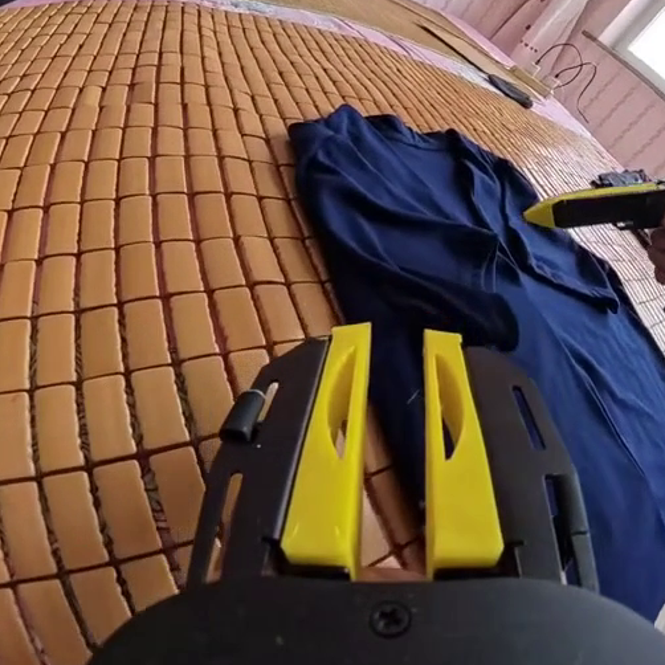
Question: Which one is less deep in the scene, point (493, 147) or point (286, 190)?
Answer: Point (286, 190)

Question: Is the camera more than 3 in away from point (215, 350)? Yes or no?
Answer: Yes

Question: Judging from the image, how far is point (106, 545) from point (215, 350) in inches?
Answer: 4.2 in

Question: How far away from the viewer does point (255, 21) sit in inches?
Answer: 18.9 in

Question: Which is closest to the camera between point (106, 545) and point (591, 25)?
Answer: Point (106, 545)

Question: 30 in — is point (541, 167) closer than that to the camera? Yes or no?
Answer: Yes

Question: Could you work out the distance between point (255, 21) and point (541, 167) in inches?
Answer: 22.0 in

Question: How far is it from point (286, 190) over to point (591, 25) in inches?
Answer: 90.0 in

